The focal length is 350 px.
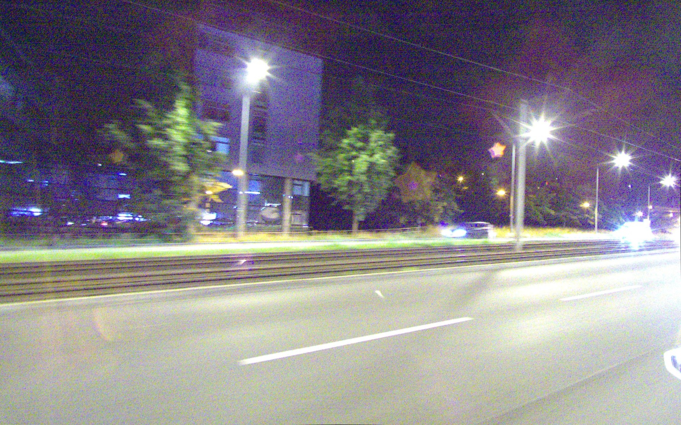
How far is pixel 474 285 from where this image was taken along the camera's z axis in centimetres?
735

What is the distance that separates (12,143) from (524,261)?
47759 millimetres

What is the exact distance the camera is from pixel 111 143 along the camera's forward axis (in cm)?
2389

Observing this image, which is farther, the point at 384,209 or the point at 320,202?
the point at 320,202

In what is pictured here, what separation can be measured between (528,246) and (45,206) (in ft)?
137

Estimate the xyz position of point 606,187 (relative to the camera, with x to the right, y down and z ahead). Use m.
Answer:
(55.18, -5.52, 73.15)

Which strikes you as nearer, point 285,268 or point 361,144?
point 285,268

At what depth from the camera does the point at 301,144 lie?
133 ft

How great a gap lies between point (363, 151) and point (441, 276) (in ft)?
73.8

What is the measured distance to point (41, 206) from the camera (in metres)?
33.8

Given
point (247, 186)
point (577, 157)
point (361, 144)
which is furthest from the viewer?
point (577, 157)

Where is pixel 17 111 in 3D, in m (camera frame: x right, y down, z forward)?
(-34.23, -10.45, 36.74)

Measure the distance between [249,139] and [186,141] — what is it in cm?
1367

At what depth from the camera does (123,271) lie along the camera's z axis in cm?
877

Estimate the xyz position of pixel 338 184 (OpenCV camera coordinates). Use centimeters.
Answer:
(-37, -257, 3030)

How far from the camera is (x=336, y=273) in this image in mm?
7686

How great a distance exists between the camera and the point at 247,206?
38456 millimetres

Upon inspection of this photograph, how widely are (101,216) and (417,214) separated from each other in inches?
1577

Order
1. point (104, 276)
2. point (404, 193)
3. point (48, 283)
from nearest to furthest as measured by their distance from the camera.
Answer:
point (48, 283) → point (104, 276) → point (404, 193)

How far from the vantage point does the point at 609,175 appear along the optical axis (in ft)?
240

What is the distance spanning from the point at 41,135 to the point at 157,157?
113 feet

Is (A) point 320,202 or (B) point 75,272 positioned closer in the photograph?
(B) point 75,272

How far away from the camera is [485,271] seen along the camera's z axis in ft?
30.4
